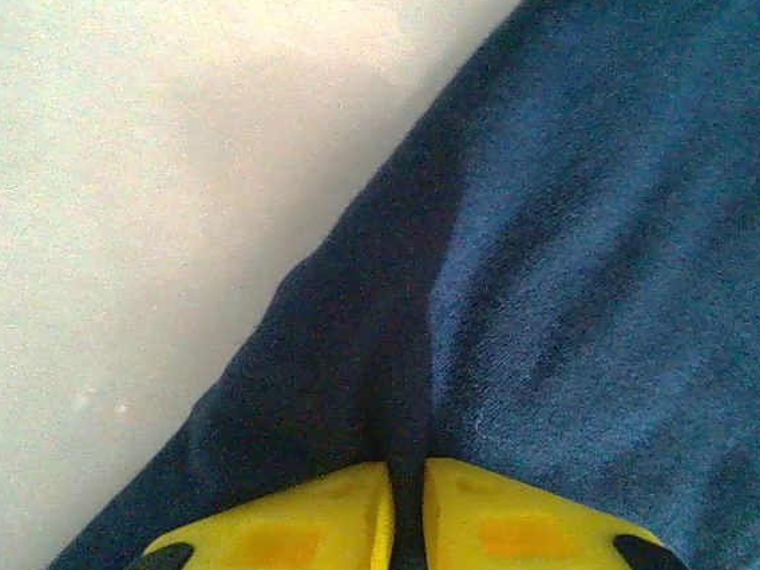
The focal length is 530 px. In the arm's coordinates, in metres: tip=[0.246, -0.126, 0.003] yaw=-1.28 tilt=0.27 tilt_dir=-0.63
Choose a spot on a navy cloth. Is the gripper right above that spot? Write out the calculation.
Navy cloth: at (562, 300)
Going straight down, the gripper lands at: (401, 485)
Gap right in the picture ≈ 0.031 m
Gap up in the picture ≈ 0.030 m
Picture right, in the arm's axes = (cos(yaw), sin(yaw)) = (cos(-1.28), sin(-1.28)) = (0.287, -0.958)
Picture up, in the arm's axes = (-sin(yaw), cos(yaw)) = (0.958, 0.287)
Move = gap right × picture right + gap up × picture up = 0.031 × (0.287, -0.958) + 0.030 × (0.958, 0.287) = (0.038, -0.021) m
New position = tip + move = (0.246, -0.126) + (0.038, -0.021) = (0.284, -0.147) m
Distance to move = √(0.038² + (-0.021)²) = 0.043 m
Lined up (within 0.02 m)? 0.043 ≥ 0.02, so no
